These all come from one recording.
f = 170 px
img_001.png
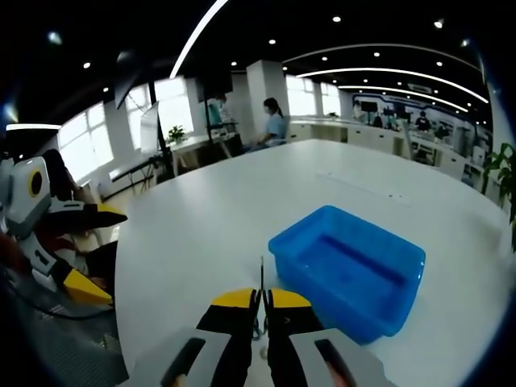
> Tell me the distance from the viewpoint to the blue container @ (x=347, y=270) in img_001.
about 19.4 cm
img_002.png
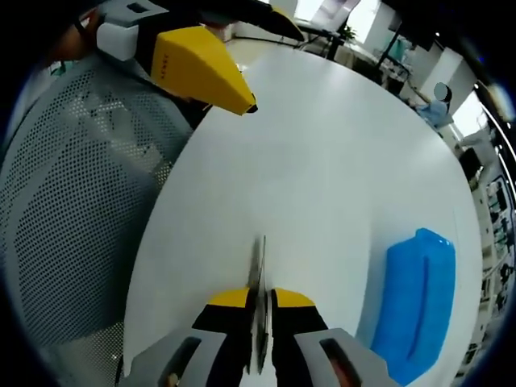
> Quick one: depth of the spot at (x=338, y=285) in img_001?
about 17.8 cm
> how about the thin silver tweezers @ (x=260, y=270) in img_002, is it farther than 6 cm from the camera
yes
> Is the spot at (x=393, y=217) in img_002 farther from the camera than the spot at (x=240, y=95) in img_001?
no
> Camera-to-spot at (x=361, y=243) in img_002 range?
about 15.0 cm
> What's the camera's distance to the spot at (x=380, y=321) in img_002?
about 11.0 cm
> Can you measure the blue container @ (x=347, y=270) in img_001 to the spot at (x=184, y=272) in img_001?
about 23.2 cm
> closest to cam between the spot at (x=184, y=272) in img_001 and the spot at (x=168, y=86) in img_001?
the spot at (x=184, y=272) in img_001
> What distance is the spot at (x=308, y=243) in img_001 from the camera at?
about 23.4 cm
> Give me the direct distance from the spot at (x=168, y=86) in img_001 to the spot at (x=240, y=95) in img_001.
about 188.0 cm
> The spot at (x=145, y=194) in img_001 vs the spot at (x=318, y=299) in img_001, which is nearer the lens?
the spot at (x=318, y=299) in img_001
